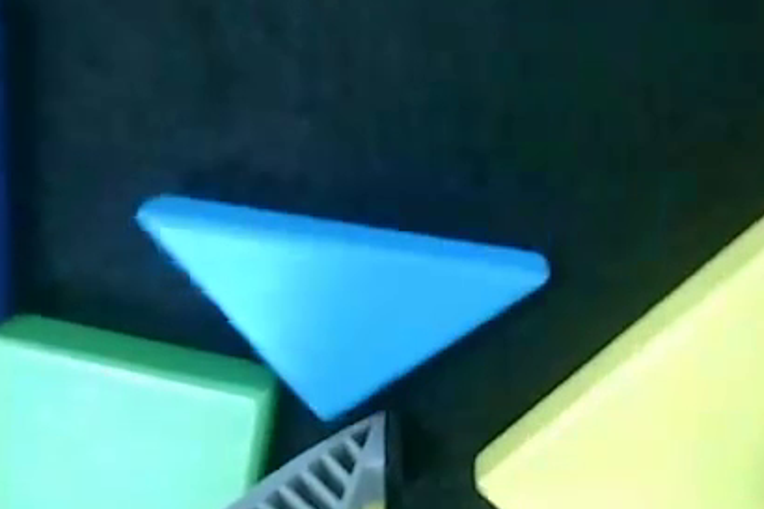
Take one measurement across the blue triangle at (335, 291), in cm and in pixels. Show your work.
Real size: about 2.4 cm
Opposite edges: (316, 415), (346, 222)
Size in pixels = sqrt((346 - 316)^2 + (415 - 222)^2) = 195 px
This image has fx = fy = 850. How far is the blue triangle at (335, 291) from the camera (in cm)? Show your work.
Depth = focal length * real size / size in pixels = 850 * 2.4 / 195 = 10.5 cm
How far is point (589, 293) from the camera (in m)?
0.104
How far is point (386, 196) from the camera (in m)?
0.099
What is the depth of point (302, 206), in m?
0.100
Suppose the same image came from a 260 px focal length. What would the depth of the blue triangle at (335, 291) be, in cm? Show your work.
Depth = focal length * real size / size in pixels = 260 * 2.4 / 195 = 3.2 cm
